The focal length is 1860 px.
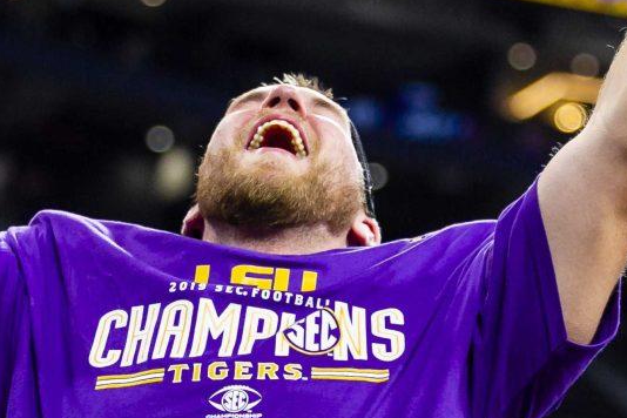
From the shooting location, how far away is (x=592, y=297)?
2511 mm

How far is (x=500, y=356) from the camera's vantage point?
259 cm

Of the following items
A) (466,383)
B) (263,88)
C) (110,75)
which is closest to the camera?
(466,383)

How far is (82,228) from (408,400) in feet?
2.02

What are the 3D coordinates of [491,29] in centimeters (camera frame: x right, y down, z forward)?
(228, -230, 2392)

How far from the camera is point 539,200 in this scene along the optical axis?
256cm

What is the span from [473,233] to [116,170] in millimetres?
21278

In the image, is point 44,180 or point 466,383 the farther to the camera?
point 44,180

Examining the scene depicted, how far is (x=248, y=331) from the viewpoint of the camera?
2.59 metres

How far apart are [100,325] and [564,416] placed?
1945 cm

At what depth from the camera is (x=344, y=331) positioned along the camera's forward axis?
103 inches

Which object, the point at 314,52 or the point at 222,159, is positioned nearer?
the point at 222,159

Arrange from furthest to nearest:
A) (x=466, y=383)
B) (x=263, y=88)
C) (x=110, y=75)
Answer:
(x=110, y=75)
(x=263, y=88)
(x=466, y=383)

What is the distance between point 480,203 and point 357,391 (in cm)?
2316

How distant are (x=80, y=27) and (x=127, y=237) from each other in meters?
20.5

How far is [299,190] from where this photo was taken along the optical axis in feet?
9.33

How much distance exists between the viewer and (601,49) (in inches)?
957

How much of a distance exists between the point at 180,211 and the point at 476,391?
21.1 metres

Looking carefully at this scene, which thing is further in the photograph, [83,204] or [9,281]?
[83,204]

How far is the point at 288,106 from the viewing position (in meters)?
3.05

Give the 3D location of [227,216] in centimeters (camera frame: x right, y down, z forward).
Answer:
(-13, 1, 285)

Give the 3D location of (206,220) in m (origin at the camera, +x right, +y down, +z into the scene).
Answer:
(-0.17, 0.02, 2.93)

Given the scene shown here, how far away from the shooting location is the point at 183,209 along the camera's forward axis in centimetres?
2312
